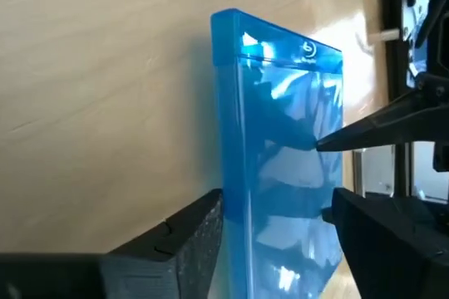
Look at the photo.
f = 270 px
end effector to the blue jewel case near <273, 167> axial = 0.6 inches
